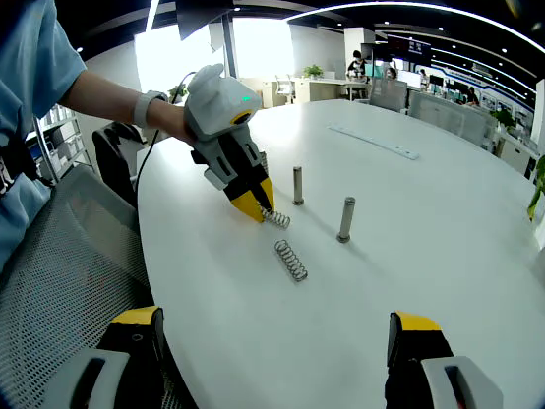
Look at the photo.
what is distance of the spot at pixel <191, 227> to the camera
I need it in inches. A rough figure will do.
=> That's 11 inches.
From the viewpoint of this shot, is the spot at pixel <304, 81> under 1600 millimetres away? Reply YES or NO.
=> NO.
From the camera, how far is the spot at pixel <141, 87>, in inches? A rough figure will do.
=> Roughly 127 inches from the viewpoint.
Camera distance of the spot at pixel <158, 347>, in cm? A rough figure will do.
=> It's about 7 centimetres away.
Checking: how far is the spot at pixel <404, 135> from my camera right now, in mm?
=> Close to 572 millimetres.
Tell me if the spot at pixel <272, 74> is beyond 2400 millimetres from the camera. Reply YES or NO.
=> YES.
